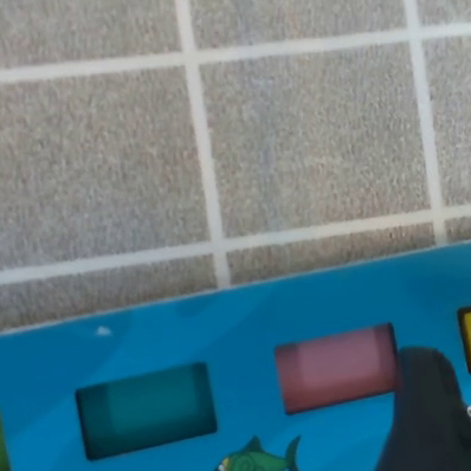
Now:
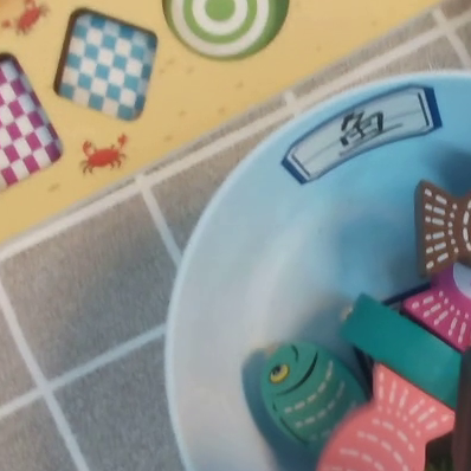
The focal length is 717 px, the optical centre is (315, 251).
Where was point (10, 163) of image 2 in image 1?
out of view
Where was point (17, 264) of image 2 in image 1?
out of view
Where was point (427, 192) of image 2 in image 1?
out of view
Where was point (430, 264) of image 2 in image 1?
out of view
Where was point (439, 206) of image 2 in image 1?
out of view
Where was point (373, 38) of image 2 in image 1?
out of view
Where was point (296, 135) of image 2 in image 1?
out of view
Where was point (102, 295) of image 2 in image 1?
out of view
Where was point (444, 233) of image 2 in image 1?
out of view
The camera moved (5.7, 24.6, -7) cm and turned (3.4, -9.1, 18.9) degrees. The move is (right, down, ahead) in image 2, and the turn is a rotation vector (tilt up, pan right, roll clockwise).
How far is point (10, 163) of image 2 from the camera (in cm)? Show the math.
Same point in image 1: out of view, so can't triangulate
Depth ≈ 20.0 cm
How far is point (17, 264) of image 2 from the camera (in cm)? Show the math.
Same point in image 1: out of view, so can't triangulate
Depth ≈ 20.0 cm
